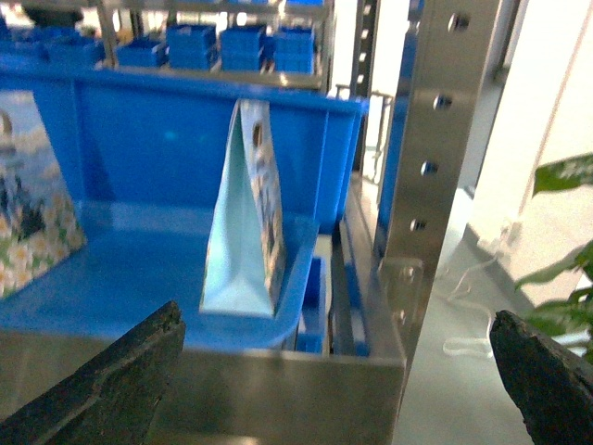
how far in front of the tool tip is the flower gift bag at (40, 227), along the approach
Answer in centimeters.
21.6
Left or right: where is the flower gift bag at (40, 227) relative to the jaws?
left
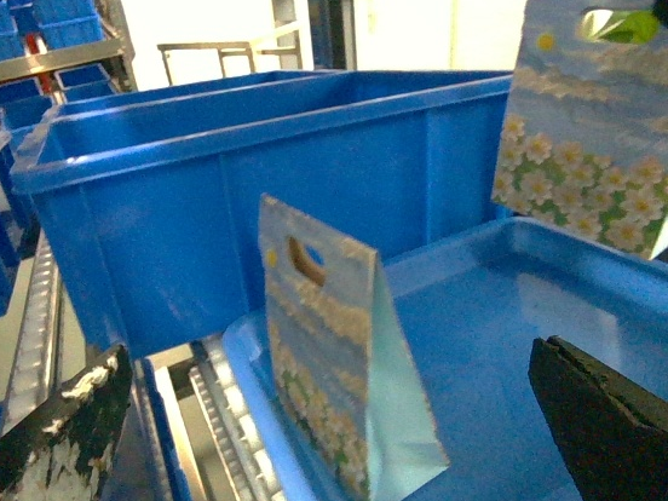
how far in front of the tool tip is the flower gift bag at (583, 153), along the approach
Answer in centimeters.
23.1
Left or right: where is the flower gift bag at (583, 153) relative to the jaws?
right
